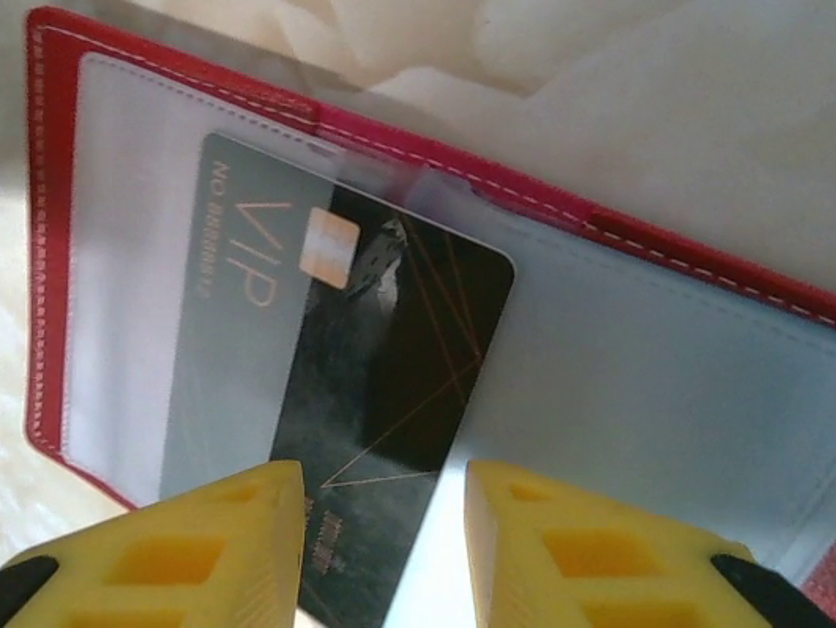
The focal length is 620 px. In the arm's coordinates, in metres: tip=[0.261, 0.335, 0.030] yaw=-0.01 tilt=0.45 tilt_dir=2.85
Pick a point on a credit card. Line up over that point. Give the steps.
Credit card: at (350, 344)
Spot straight below the gripper: (410, 452)
Gap right in the picture ≈ -0.010 m
Gap up in the picture ≈ 0.017 m
Picture right, in the arm's axes = (cos(yaw), sin(yaw)) = (cos(-0.01), sin(-0.01)) = (1.000, -0.010)
Picture up, in the arm's axes = (-sin(yaw), cos(yaw)) = (0.010, 1.000)
Move = gap right × picture right + gap up × picture up = -0.010 × (1.000, -0.010) + 0.017 × (0.010, 1.000) = (-0.010, 0.017) m
New position = tip + move = (0.261, 0.335) + (-0.010, 0.017) = (0.251, 0.352) m
Distance to move = √((-0.010)² + 0.017²) = 0.01972 m
Already lined up (within 0.02 m)? 0.01972 < 0.02, so yes
